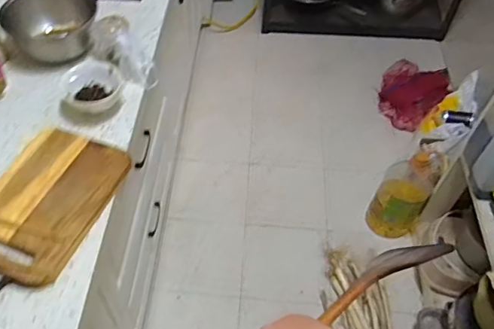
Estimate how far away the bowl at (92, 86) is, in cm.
92.2
